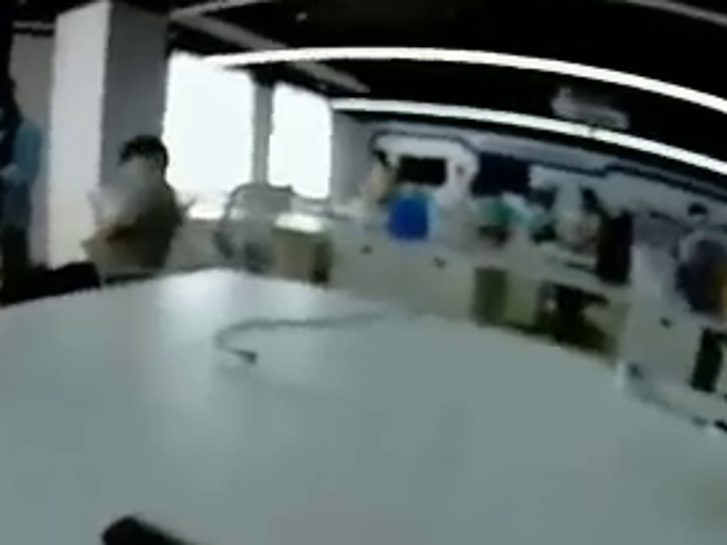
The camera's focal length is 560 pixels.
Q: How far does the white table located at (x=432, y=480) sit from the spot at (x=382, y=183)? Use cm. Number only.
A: 439.7
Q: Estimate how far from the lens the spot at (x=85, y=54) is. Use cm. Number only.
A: 321.5
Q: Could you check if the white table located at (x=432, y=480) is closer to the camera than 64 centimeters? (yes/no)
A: Yes.
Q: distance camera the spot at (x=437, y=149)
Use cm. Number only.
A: 540.2
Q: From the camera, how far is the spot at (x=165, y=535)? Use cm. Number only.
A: 29.6
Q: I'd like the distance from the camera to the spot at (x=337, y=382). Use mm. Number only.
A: 660
